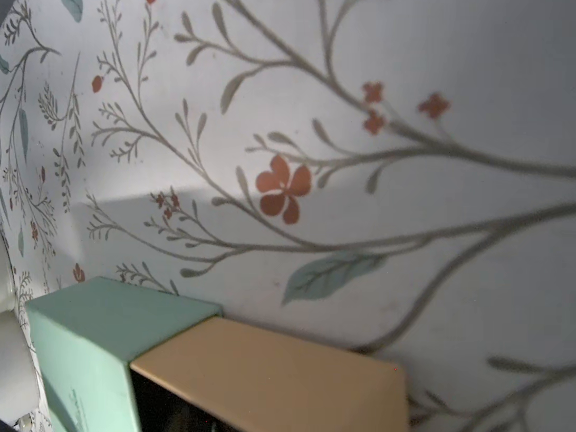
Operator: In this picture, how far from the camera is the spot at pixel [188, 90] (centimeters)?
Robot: 10.1 cm
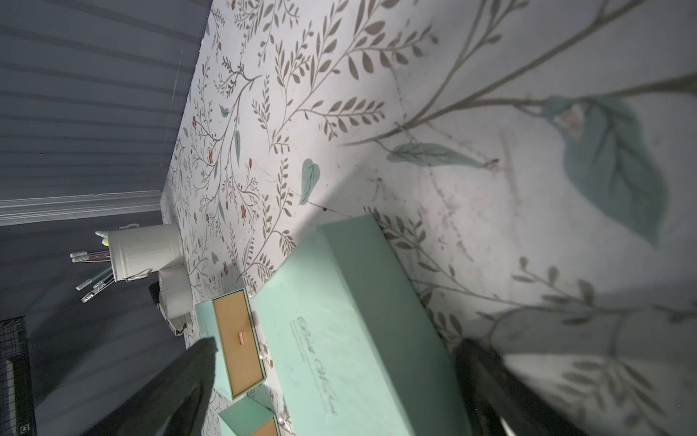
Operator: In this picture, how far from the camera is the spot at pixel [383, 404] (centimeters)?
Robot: 7.9 cm
